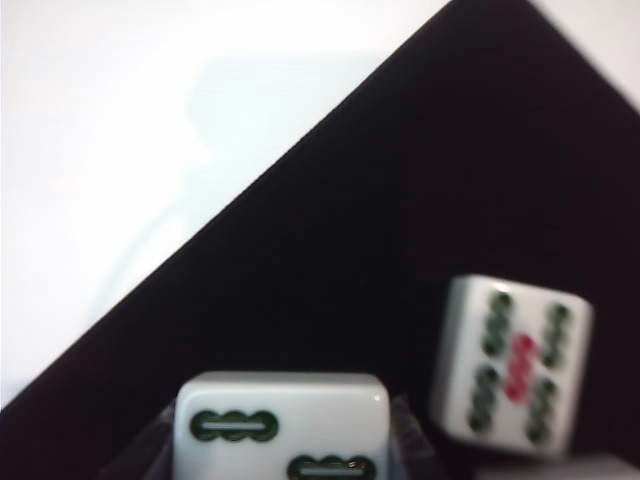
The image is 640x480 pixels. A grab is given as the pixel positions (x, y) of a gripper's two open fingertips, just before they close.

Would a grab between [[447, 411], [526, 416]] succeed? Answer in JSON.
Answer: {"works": false, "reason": "too_narrow"}

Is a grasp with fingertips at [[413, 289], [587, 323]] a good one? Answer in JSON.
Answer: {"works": true}

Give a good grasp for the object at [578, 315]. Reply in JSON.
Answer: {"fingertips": [[397, 335], [588, 377]]}

